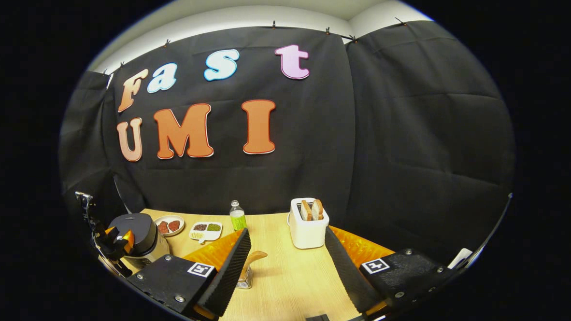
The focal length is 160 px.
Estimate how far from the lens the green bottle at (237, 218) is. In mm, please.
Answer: 580
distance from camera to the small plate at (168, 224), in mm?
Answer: 588
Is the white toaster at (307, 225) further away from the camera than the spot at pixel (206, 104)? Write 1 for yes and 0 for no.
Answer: 0
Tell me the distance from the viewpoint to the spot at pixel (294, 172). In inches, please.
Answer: 33
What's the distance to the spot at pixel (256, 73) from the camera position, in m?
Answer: 0.68
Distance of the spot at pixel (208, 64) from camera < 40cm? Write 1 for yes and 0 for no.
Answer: 0
